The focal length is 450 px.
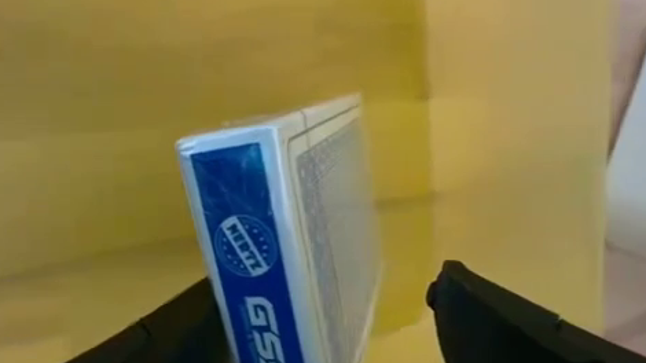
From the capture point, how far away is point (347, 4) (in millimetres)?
163

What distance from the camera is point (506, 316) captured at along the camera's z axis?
0.076 meters

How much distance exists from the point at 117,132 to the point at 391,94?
0.099 metres

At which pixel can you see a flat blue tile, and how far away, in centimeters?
[283, 297], 7.5 centimeters

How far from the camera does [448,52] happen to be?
0.598ft

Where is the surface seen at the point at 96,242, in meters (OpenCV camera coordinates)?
(-0.072, 0.019, 0.136)

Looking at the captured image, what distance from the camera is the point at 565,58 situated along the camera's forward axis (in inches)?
8.17

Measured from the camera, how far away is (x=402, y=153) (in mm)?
178

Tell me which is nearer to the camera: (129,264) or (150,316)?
(150,316)

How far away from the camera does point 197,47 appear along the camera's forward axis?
0.470 feet

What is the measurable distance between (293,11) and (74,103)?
0.077 m

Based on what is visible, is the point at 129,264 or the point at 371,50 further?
the point at 371,50

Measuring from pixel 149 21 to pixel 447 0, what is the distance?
112 mm

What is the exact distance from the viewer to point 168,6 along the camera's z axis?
0.455 feet

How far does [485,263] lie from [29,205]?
180mm

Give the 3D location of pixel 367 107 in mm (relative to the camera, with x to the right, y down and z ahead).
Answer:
(16, -27, 170)

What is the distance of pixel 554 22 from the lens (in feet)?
0.664

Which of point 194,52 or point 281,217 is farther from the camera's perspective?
point 194,52
